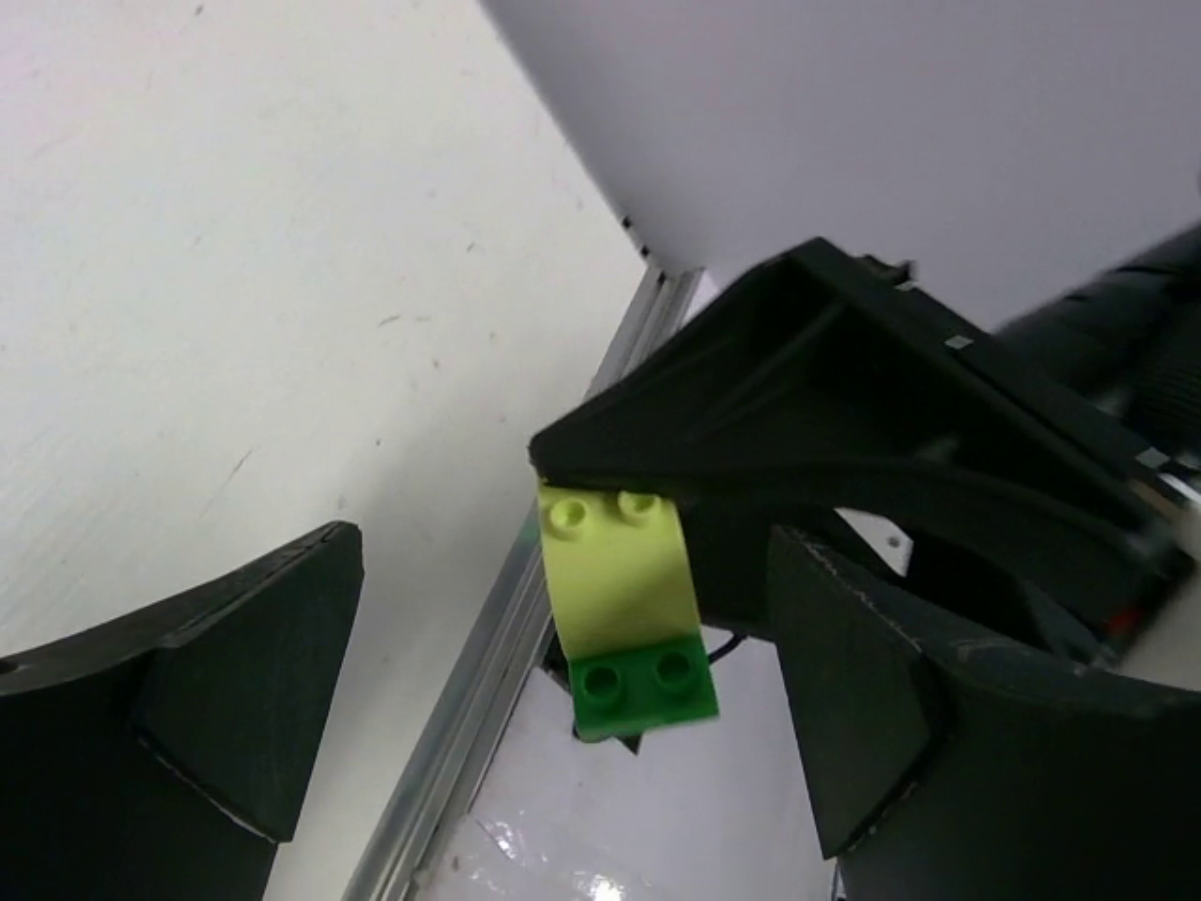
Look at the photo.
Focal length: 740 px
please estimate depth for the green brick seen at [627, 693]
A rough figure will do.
Around 16 cm.
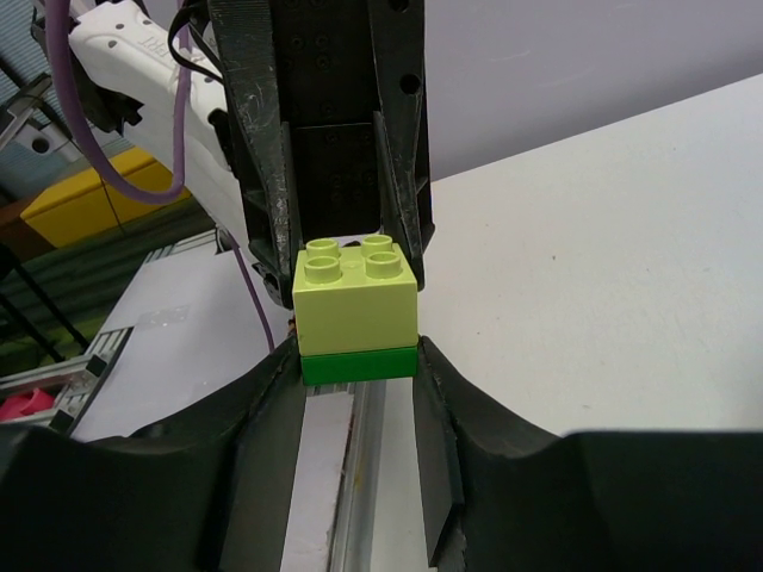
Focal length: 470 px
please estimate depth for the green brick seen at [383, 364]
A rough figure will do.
Around 13 cm.
